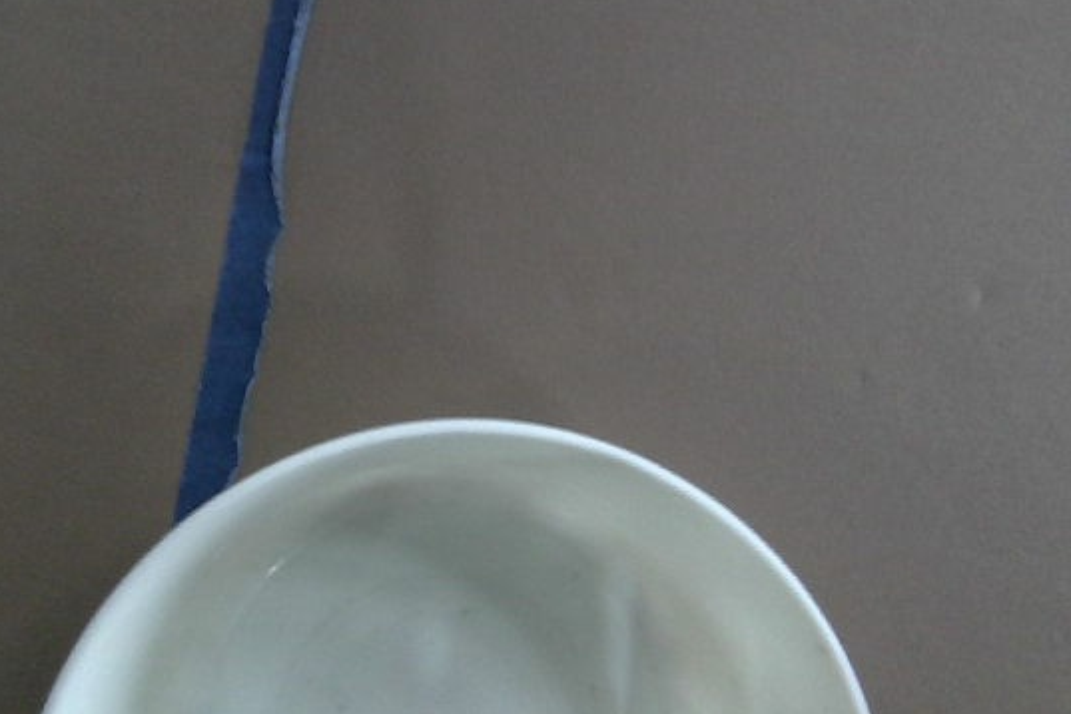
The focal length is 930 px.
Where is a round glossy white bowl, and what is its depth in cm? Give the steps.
Pixel: (427, 629)
Opposite edges: (84, 635), (832, 635)
Size in pixels = 832 − 84 = 748 px
Physical size ≈ 12.8 cm
Depth = focal length × physical size ÷ size in pixels = 930 × 12.8 ÷ 748 = 15.9 cm
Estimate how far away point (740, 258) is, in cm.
18.0
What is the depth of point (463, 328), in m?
0.176
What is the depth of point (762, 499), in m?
0.180
